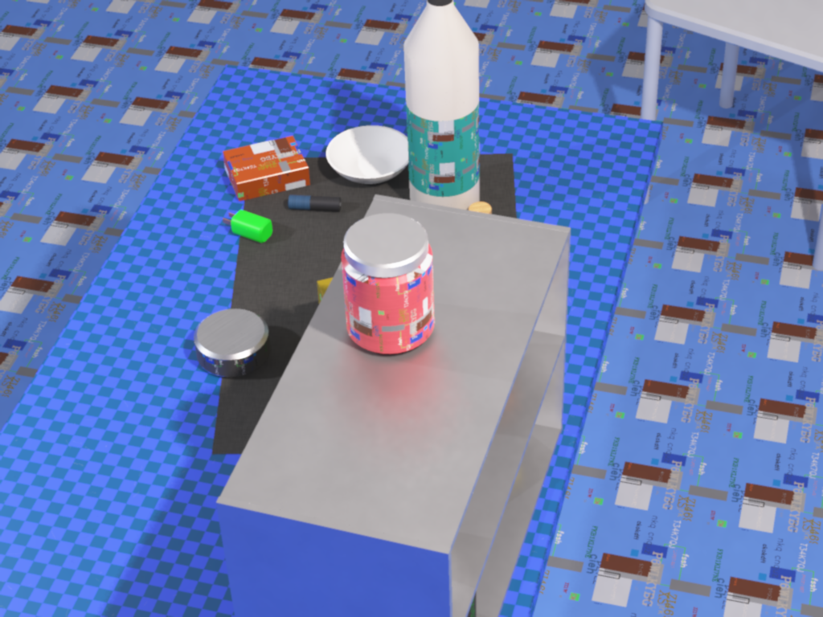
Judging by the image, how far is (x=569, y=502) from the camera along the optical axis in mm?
2785

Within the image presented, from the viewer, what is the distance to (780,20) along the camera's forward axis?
299.5 cm

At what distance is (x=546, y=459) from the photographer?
1.799 m

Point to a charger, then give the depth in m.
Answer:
(250, 226), 2.076 m

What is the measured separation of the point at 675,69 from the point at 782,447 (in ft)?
3.699

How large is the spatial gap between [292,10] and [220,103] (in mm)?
1657

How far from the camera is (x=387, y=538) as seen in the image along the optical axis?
136.6 centimetres

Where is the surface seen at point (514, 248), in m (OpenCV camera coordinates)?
(0.100, -0.058, 1.629)

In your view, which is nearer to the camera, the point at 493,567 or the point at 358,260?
the point at 358,260

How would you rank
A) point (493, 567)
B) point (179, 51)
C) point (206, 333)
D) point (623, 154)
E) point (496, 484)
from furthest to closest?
point (179, 51), point (623, 154), point (206, 333), point (493, 567), point (496, 484)

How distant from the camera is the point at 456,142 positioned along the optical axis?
2.029 meters

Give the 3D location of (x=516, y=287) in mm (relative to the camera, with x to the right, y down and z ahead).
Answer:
(99, -20, 1587)

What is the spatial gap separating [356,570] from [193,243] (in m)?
0.784

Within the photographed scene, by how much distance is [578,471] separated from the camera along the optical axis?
2836mm

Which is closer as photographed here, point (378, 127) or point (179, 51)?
point (378, 127)

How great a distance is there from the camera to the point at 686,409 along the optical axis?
2934 millimetres

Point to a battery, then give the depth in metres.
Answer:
(314,202), 2.121 metres

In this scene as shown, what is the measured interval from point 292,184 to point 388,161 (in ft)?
0.429

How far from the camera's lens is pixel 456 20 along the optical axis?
194.8 cm
